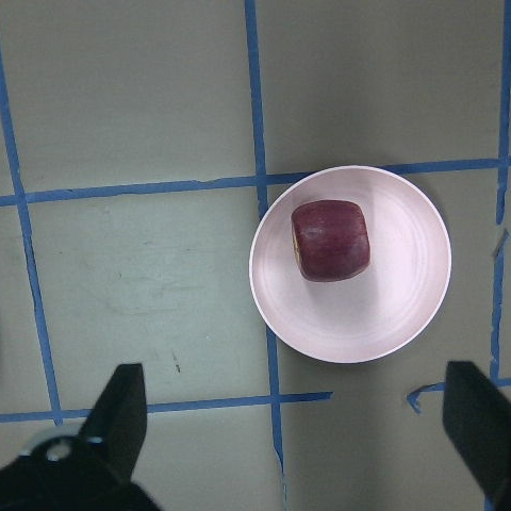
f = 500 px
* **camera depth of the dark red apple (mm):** 425
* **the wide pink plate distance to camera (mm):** 517
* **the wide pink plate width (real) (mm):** 195
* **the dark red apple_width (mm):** 63
